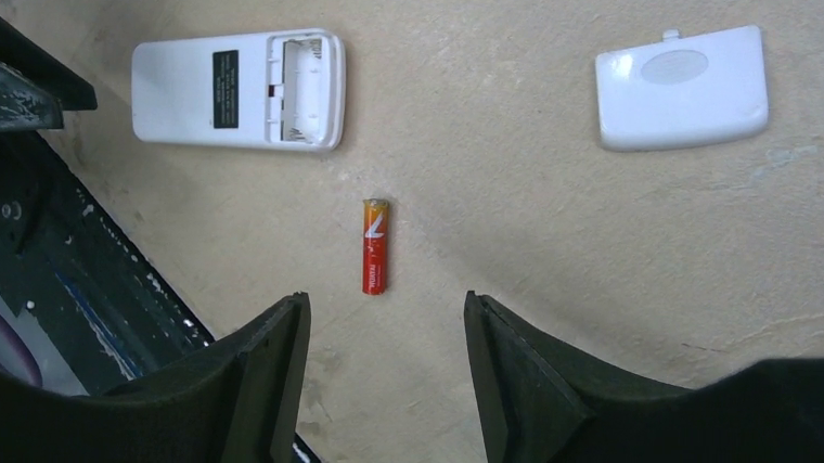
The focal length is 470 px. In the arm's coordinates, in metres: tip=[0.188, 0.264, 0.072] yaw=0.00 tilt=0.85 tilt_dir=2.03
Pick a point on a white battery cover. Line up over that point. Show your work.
White battery cover: pixel (681, 87)
Spot straight below the gripper: (453, 260)
Gap right in the picture ≈ 0.082 m
Gap up in the picture ≈ 0.066 m
Picture right, in the arm's axes = (cos(yaw), sin(yaw)) = (cos(0.00), sin(0.00)) = (1.000, 0.000)
Picture up, in the arm's axes = (-sin(yaw), cos(yaw)) = (0.000, 1.000)
Move = gap right × picture right + gap up × picture up = 0.082 × (1.000, 0.000) + 0.066 × (0.000, 1.000) = (0.082, 0.066) m
Target = tip + move = (0.188, 0.264) + (0.082, 0.066) = (0.270, 0.330) m
Length of the move = √(0.082² + 0.066²) = 0.105 m
Lined up before moving (within 0.02 m)? 0.105 ≥ 0.02, so no
